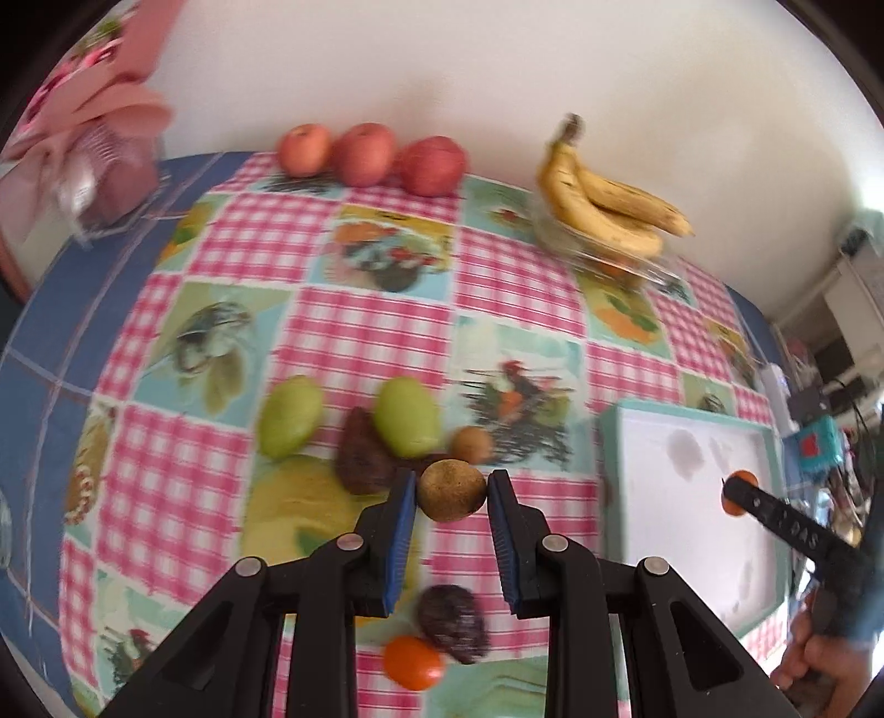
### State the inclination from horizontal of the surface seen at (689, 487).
2°

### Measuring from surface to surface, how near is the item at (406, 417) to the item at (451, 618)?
7 cm

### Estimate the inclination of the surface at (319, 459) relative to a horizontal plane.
0°

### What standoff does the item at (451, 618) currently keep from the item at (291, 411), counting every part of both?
10 cm

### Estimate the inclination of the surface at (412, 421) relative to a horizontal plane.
12°

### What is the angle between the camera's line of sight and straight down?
31°

